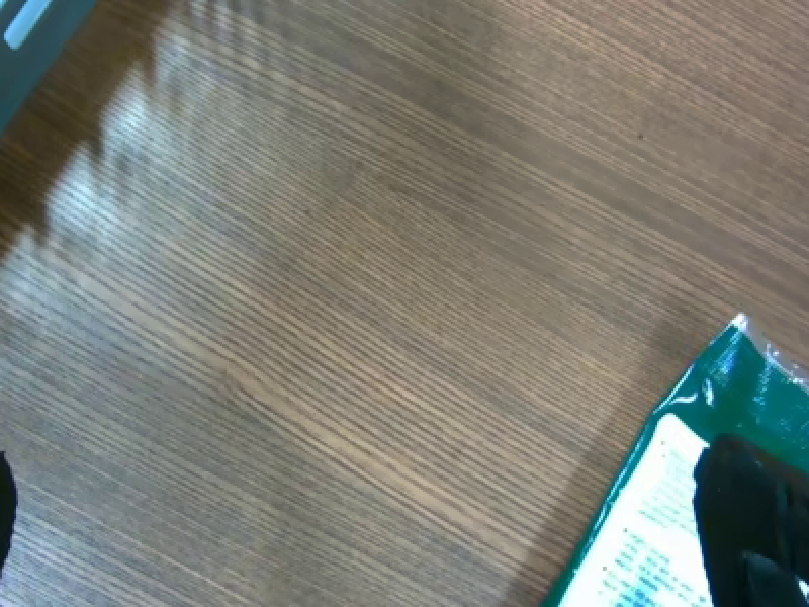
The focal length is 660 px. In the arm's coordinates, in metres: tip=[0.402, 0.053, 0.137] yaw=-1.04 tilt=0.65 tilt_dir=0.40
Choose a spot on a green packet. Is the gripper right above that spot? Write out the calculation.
Green packet: pixel (747, 395)
Where the gripper would land: (312, 410)
Error right in the image ≈ 0.165 m
Error up in the image ≈ 0.006 m
Image right, in the arm's axes = (cos(yaw), sin(yaw)) = (cos(-1.04), sin(-1.04)) = (0.506, -0.862)
Image up, in the arm's axes = (-sin(yaw), cos(yaw)) = (0.862, 0.506)
Move = error right × image right + error up × image up = 0.165 × (0.506, -0.862) + 0.006 × (0.862, 0.506) = (0.089, -0.139) m
Goal = tip + move = (0.402, 0.053) + (0.089, -0.139) = (0.491, -0.086) m
Length of the move = √(0.089² + (-0.139)²) = 0.165 m
Lined up (within 0.02 m)? 0.165 ≥ 0.02, so no
